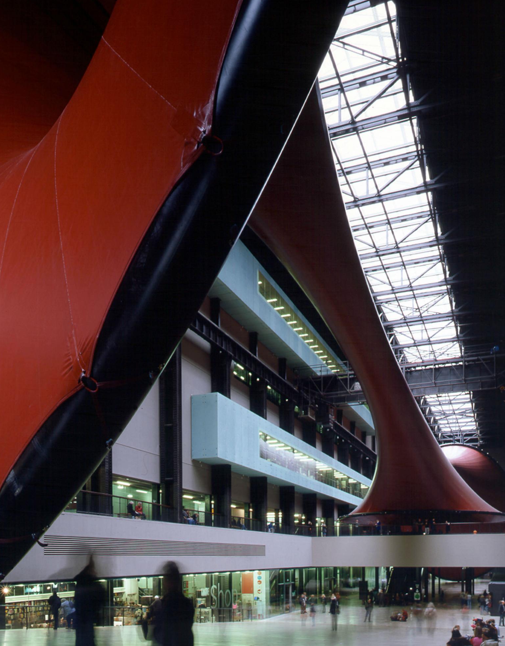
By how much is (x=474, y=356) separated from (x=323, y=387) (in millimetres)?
10015

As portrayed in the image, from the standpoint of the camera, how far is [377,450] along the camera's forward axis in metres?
17.0

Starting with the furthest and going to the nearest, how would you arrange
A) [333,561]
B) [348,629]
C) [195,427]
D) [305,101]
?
[333,561] > [195,427] > [348,629] > [305,101]

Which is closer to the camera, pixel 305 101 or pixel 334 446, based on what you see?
pixel 305 101

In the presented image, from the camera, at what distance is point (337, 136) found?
22.3 meters

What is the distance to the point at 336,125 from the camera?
2189cm

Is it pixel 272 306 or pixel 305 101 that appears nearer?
pixel 305 101

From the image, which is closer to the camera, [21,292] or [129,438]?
[21,292]

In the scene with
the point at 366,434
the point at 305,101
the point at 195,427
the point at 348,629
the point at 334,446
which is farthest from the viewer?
the point at 366,434

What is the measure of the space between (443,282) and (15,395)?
29.0 metres

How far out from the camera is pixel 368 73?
65.8 ft

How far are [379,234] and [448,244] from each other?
2838 mm

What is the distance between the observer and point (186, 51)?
235cm

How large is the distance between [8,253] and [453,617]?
3019 cm

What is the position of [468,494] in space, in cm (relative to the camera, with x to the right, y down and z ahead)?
(616, 488, 1939)

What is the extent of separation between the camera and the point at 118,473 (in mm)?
23442

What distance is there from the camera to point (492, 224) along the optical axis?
24.6 m

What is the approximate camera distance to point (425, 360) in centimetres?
4025

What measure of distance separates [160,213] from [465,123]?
19582 mm

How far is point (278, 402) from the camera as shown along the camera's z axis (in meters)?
42.8

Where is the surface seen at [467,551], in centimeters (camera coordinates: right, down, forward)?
(963, 1024, 3041)

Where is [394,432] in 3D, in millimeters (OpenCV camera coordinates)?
(3479, 2690, 16685)

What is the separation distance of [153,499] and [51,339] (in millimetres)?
25192
